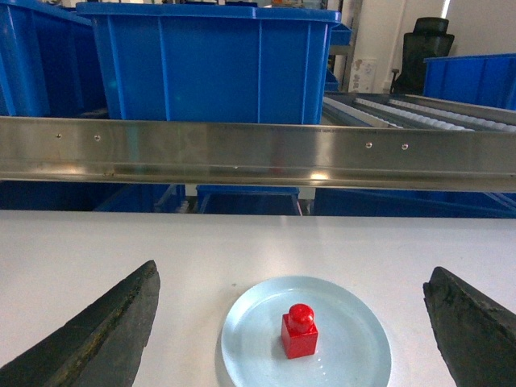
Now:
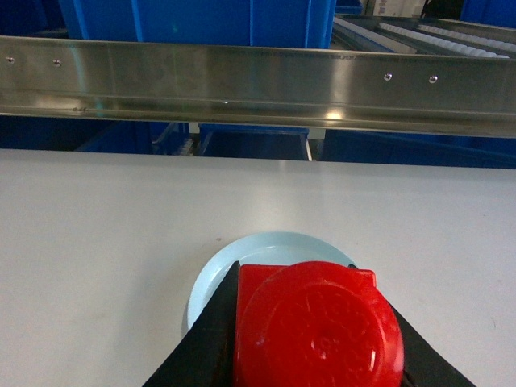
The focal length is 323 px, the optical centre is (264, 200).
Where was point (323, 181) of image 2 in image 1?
[321, 232]
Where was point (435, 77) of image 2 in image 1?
[406, 145]
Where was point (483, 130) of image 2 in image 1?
[450, 185]
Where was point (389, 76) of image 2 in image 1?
[370, 144]
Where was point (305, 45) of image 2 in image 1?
[302, 122]
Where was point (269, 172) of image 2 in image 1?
[273, 226]
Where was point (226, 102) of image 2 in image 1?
[236, 167]
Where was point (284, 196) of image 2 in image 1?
[287, 246]
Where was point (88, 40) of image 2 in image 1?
[125, 120]
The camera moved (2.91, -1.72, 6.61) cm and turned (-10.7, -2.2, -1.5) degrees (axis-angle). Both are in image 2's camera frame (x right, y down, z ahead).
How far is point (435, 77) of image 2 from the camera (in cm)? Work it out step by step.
Same point in image 1: (406, 145)
Lens distortion: small
Corrected for the turn = (406, 145) rotated by (10.7, 2.2, 1.5) degrees = (431, 83)
Parallax in y = 83 - 77 = 6 px, too small to triangulate
Estimated depth ~ 39.9 cm
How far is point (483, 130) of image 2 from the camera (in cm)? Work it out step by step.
Same point in image 1: (450, 185)
Lens distortion: small
Corrected for the turn = (450, 185) rotated by (10.7, 2.2, 1.5) degrees = (473, 128)
Parallax in x = 473 - 483 = -10 px
Pixels from centre = 473 - 264 = 209 px
Depth = (focal length * move right - pixels from centre * move ahead) / parallax = (323 * 2.91 - 209 * 6.61) / (-10) = (939.93 - 1381.49) / (-10) = -441.56 / (-10) = 44.2 cm
